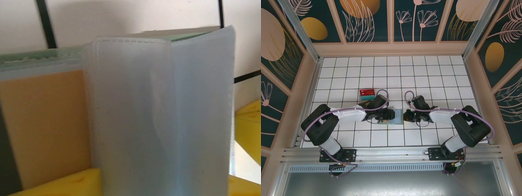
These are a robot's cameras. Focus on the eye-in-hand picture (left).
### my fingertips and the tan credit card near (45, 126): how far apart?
Around 4.9 cm to the tan credit card near (45, 126).

